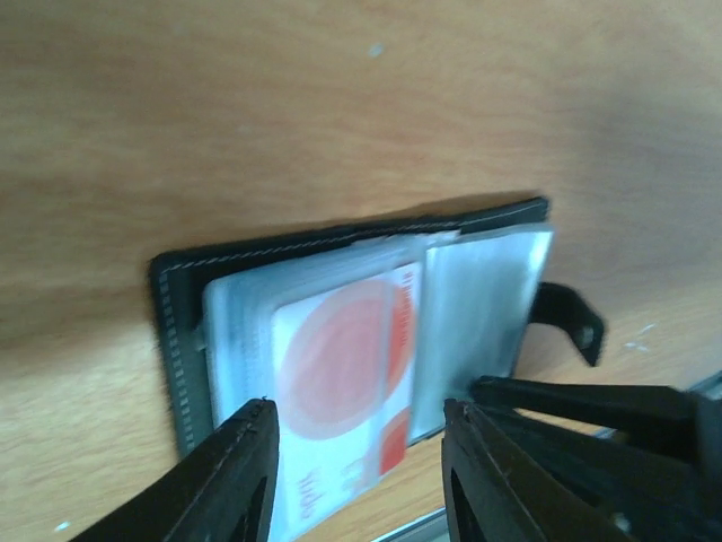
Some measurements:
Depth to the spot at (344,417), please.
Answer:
About 5.5 in
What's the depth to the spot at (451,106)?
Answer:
About 5.7 in
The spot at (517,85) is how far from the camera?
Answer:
About 6.2 in
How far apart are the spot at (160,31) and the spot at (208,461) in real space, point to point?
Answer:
About 3.3 in
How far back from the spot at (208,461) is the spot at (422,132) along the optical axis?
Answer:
About 2.9 in
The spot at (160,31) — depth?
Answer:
About 3.6 in
